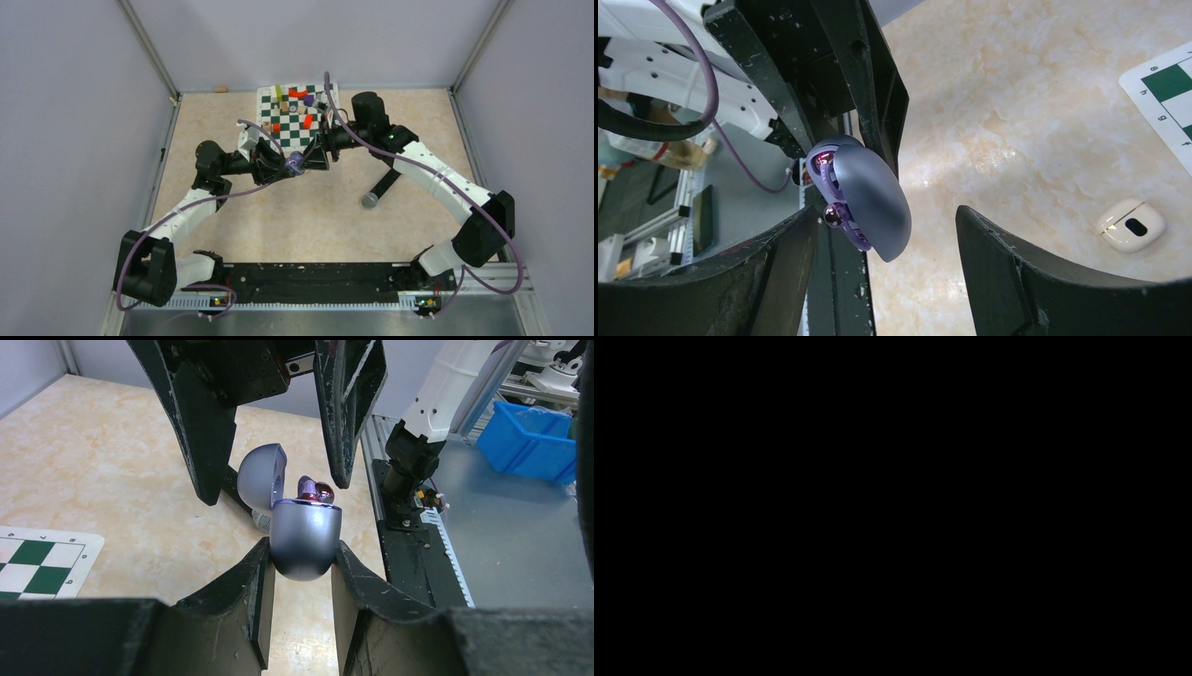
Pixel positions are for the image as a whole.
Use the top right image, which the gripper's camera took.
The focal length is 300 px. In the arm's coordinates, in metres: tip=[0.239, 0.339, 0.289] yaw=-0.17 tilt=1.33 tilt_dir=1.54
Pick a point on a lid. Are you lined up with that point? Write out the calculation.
Lid: pixel (871, 203)
Spot straight below the gripper: (887, 211)
Error right in the image ≈ 0.004 m
Error up in the image ≈ -0.002 m
Image right, in the arm's axes = (cos(yaw), sin(yaw)) = (cos(-0.17), sin(-0.17)) = (0.986, -0.169)
Image up, in the arm's axes = (-sin(yaw), cos(yaw)) = (0.169, 0.986)
Move = error right * image right + error up * image up = 0.004 * (0.986, -0.169) + (-0.002) * (0.169, 0.986) = (0.004, -0.003) m
Target = tip + move = (0.239, 0.339) + (0.004, -0.003) = (0.243, 0.336) m
Length of the move = sqrt(0.004^2 + (-0.003)^2) = 0.005 m
Lined up (within 0.02 m)? 0.005 < 0.02, so yes
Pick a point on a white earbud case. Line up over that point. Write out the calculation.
White earbud case: pixel (1133, 225)
Spot straight below the gripper: (887, 211)
Error right in the image ≈ 0.143 m
Error up in the image ≈ 0.032 m, after correcting for the viewing angle (in raw pixels, the point is below the landing spot)
Image right, in the arm's axes = (cos(yaw), sin(yaw)) = (cos(-0.17), sin(-0.17)) = (0.986, -0.169)
Image up, in the arm's axes = (-sin(yaw), cos(yaw)) = (0.169, 0.986)
Move = error right * image right + error up * image up = 0.143 * (0.986, -0.169) + 0.032 * (0.169, 0.986) = (0.146, 0.007) m
Target = tip + move = (0.239, 0.339) + (0.146, 0.007) = (0.385, 0.346) m
Length of the move = sqrt(0.146^2 + 0.007^2) = 0.146 m
Lined up to begin with (within 0.02 m)? 0.146 >= 0.02, so no
